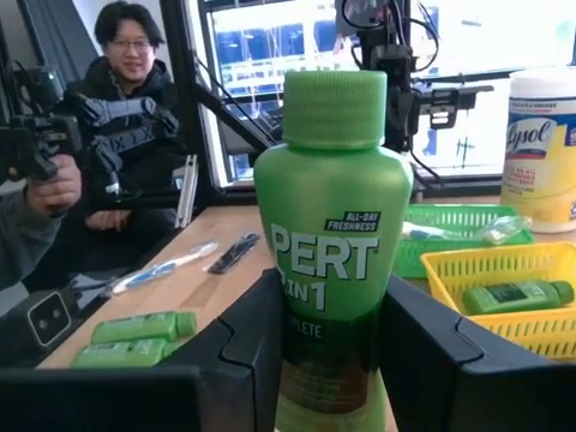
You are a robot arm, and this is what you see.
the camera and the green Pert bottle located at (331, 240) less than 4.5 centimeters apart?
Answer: No.
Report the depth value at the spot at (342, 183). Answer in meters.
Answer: About 0.075 meters.
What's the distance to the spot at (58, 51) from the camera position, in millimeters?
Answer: About 2353 millimeters.
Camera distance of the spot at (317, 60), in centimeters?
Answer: About 309.8 centimeters.
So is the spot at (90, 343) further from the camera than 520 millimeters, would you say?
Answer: No.
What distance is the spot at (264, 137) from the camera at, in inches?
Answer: About 31.0 inches.
